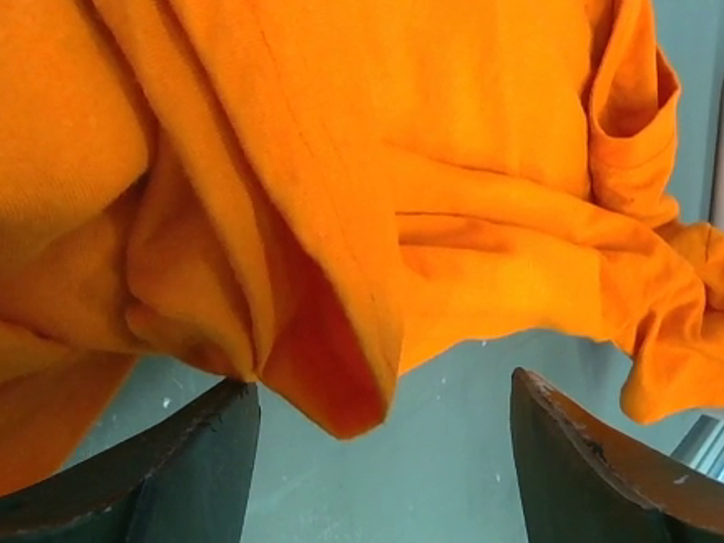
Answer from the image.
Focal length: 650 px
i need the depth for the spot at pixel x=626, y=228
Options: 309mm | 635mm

309mm

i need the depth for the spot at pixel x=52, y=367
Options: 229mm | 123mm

123mm

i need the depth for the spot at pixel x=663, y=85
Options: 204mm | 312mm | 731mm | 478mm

312mm

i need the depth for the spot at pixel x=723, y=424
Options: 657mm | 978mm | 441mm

657mm

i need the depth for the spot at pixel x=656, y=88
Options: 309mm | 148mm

309mm

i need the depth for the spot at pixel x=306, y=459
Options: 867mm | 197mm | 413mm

197mm

